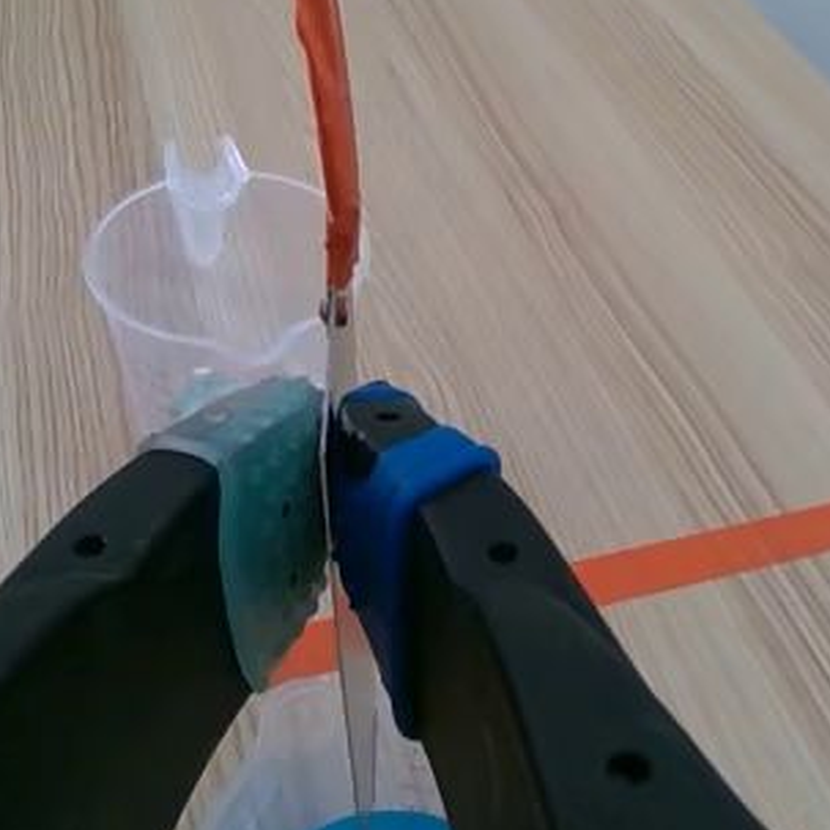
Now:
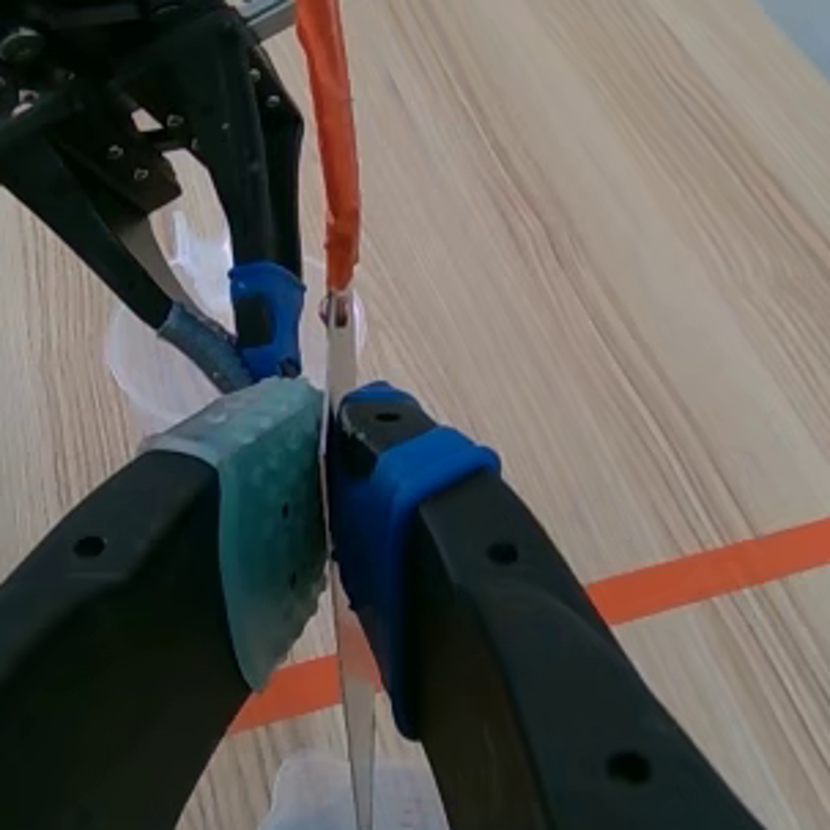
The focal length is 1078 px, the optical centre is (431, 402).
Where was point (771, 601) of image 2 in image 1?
[802, 577]
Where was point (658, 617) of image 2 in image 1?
[681, 592]
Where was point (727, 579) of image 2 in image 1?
[754, 555]
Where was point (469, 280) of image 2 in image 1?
[472, 252]
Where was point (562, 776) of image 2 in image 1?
on the gripper
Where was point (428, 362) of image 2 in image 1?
[428, 329]
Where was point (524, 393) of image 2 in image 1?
[531, 362]
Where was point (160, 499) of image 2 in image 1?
on the gripper
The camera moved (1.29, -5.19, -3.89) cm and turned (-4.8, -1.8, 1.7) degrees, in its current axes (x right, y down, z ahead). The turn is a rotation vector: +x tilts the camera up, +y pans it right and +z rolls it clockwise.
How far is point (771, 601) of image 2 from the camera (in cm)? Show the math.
Match in image 1: (802, 577)
Lens distortion: small
Corrected for the turn = (802, 577) rotated by (4.8, 1.8, -1.7) degrees = (840, 475)
Shift in y = 475 − 601 = -126 px
Pixels from centre = 475 − 402 = 73 px
Depth = (focal length × move down − pixels from centre × move ahead) ÷ shift = (1078 × (-5.19) − 73 × (-3.89)) ÷ (-126) = (-5594.82 − (-283.97)) ÷ (-126) = -5310.85 ÷ (-126) = 42.1 cm
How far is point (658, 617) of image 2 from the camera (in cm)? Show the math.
Match in image 1: (681, 592)
Lens distortion: small
Corrected for the turn = (681, 592) rotated by (4.8, 1.8, -1.7) degrees = (718, 493)
Shift in y = 493 − 617 = -124 px
Pixels from centre = 493 − 402 = 91 px
Depth = (focal length × move down − pixels from centre × move ahead) ÷ shift = (1078 × (-5.19) − 91 × (-3.89)) ÷ (-124) = (-5594.82 − (-353.99)) ÷ (-124) = -5240.83 ÷ (-124) = 42.3 cm
